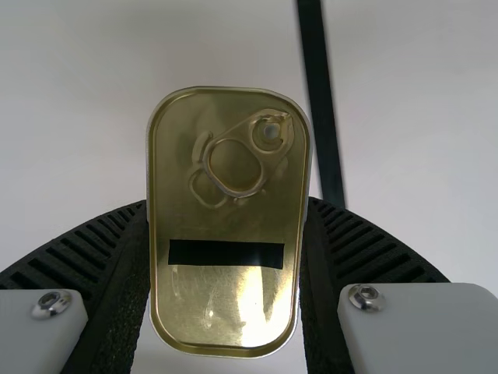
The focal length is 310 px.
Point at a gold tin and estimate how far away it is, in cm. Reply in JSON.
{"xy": [229, 148], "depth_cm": 10.0}
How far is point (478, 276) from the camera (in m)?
0.228
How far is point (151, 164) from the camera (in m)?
0.101
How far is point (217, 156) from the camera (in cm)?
10.0
